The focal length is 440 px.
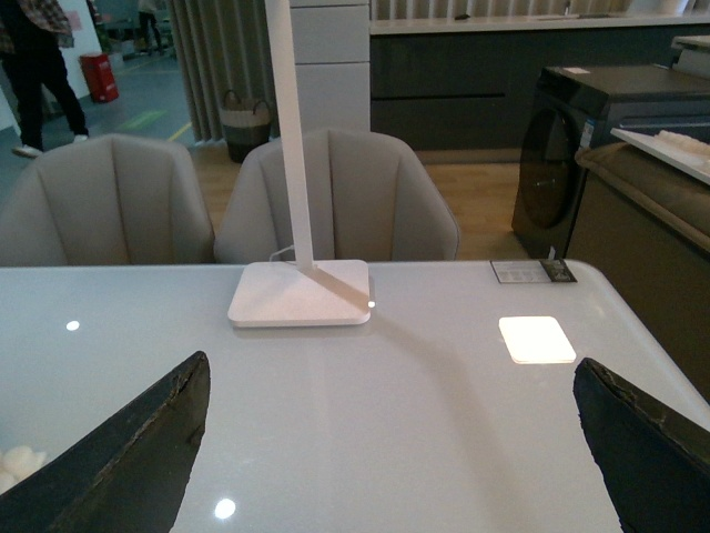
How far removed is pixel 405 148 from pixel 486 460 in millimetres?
677

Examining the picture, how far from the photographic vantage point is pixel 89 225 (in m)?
0.994

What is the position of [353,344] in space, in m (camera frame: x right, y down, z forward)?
(-0.003, 0.110, 0.668)

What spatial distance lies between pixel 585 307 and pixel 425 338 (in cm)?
28.6

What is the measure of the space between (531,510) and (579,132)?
1744 mm

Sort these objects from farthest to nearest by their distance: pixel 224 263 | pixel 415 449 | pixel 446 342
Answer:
pixel 224 263 > pixel 446 342 > pixel 415 449

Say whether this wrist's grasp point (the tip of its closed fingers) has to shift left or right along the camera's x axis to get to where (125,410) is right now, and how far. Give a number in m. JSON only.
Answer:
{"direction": "left", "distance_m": 0.049}

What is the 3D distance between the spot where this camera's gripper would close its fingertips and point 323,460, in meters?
0.448

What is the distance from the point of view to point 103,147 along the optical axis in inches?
38.36

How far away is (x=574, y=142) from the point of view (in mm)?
1841

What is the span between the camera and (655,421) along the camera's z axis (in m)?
0.077

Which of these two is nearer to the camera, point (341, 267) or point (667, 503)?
point (667, 503)

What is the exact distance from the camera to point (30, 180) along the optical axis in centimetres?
94.6

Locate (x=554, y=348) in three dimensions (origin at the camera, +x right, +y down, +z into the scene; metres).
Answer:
(0.295, 0.113, 0.652)

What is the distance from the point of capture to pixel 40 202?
95.2 centimetres

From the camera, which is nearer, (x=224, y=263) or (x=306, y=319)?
(x=306, y=319)

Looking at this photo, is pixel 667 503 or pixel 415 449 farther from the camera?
pixel 415 449

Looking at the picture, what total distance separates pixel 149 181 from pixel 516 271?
31.30 inches

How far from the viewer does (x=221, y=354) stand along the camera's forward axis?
0.655 m

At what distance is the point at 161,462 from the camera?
78mm

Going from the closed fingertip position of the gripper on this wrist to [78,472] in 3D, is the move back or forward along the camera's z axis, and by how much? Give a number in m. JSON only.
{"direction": "back", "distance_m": 0.036}

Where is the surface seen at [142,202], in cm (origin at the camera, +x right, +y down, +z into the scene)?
(-47.6, -15.5, 98.4)

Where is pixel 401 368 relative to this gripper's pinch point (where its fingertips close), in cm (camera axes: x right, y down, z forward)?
(5.6, 11.3, 52.2)

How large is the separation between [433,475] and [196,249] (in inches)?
27.21

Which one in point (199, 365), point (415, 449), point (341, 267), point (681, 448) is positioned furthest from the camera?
point (341, 267)

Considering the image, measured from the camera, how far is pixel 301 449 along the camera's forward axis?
51.5 centimetres

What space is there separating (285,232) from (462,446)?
2.017 ft
